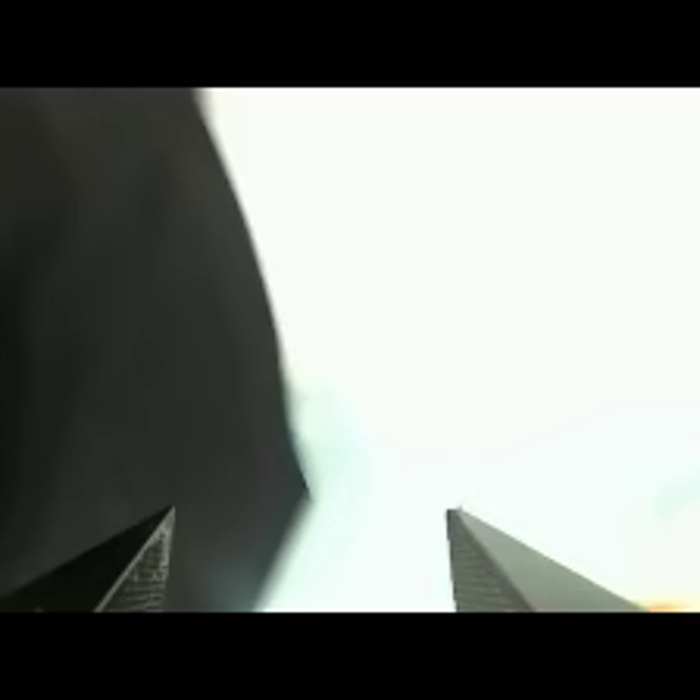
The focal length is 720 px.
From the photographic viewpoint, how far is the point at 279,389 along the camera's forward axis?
1.107ft

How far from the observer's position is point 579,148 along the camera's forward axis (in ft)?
0.81

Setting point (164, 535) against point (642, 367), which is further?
point (642, 367)

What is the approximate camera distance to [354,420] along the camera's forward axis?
0.33 metres

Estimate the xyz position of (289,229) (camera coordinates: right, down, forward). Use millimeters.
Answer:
(-6, -69, 309)

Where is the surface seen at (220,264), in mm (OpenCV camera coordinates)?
(-38, -56, 323)

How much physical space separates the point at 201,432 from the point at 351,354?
0.283ft

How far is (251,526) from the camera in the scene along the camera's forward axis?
36.5 centimetres

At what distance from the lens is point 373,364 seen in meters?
0.31

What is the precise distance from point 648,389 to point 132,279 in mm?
218

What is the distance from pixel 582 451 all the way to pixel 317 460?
0.12 m

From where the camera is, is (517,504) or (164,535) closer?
(164,535)

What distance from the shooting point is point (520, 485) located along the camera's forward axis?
29.8 centimetres

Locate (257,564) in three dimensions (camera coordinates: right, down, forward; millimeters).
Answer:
(-24, 92, 375)

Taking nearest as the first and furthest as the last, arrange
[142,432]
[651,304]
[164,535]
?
[164,535] → [651,304] → [142,432]

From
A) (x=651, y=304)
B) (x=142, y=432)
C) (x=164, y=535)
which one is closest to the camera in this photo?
(x=164, y=535)

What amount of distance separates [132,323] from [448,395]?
14.6cm

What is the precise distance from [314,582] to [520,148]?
0.23 meters

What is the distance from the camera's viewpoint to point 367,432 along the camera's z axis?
32.4cm

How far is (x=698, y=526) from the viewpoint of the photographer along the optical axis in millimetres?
278

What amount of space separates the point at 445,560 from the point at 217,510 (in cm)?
11.6

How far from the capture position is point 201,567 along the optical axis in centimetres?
37.8

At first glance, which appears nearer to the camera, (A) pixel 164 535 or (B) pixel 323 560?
(A) pixel 164 535
